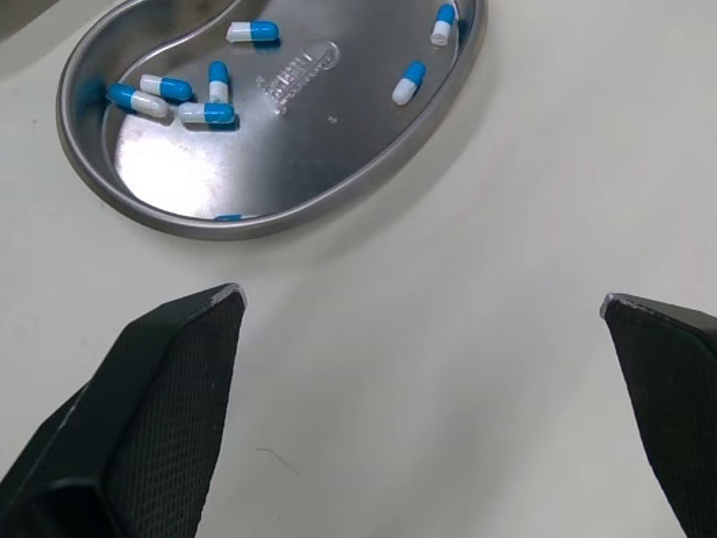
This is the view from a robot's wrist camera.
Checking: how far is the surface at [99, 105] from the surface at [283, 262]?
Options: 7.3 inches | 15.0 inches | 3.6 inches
3.6 inches
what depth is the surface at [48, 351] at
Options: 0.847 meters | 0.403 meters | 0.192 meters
0.192 meters
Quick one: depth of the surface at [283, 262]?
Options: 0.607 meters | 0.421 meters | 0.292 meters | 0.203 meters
0.203 meters
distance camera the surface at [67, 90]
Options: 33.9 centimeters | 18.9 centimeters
18.9 centimeters
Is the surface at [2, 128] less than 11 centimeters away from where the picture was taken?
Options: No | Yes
No
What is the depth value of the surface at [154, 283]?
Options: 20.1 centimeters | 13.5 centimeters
20.1 centimeters
